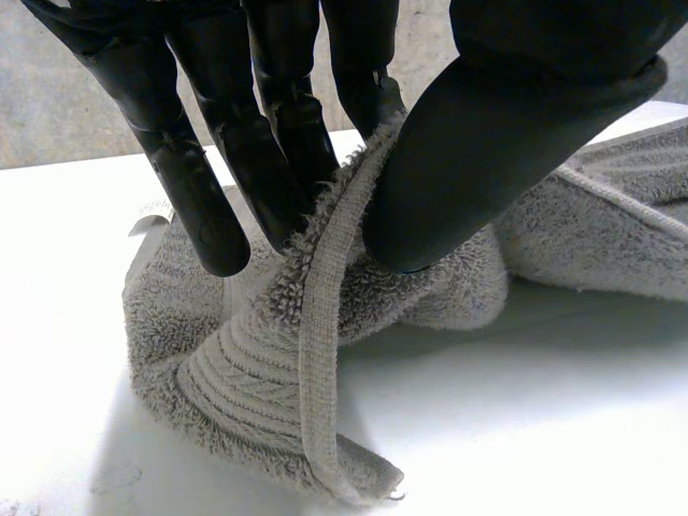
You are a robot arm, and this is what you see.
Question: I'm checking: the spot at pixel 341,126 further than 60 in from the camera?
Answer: no

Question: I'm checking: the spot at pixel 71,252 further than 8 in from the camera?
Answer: yes

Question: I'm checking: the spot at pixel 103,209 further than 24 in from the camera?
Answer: no

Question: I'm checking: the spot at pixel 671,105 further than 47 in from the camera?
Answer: no

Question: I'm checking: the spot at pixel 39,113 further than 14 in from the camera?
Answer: yes

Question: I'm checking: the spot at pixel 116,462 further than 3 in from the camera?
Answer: yes

